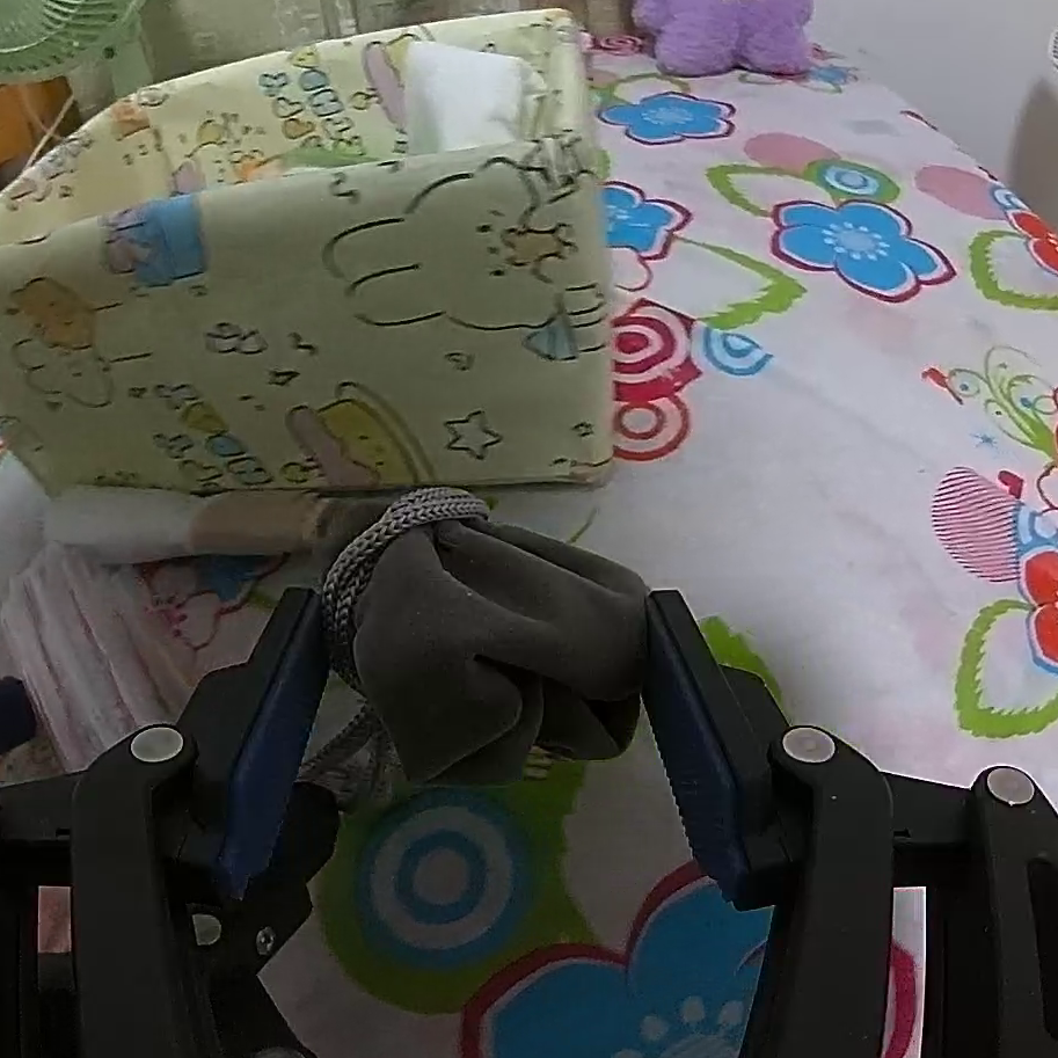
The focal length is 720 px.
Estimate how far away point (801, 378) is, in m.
0.21
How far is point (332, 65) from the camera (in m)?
0.25
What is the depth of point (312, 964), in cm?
11.1
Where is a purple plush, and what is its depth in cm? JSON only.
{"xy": [721, 0], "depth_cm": 41.5}
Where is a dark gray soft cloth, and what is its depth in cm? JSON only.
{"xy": [496, 643], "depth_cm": 9.2}
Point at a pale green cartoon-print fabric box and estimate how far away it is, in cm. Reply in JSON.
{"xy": [194, 304], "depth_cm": 15.6}
